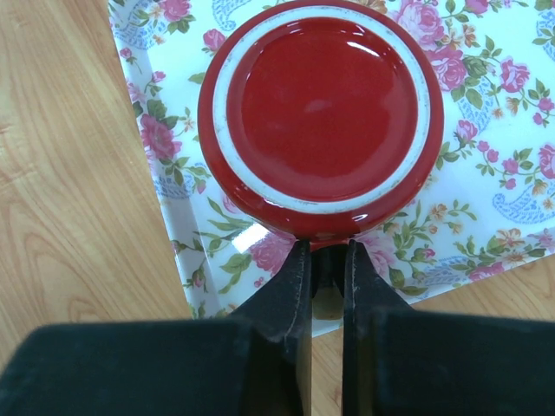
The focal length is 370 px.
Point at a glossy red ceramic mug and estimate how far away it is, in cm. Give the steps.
Location: (322, 107)
Edge pixels: (221, 185), (420, 49)
Apparent span = √((420 - 221)² + (185 - 49)²) = 241 px
True span ≈ 7.9 cm
Distance = focal length × true span / apparent span = 370 × 7.9 / 241 = 12.1 cm
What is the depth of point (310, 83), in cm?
12.2
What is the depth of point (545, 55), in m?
0.21
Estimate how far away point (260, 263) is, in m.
0.20
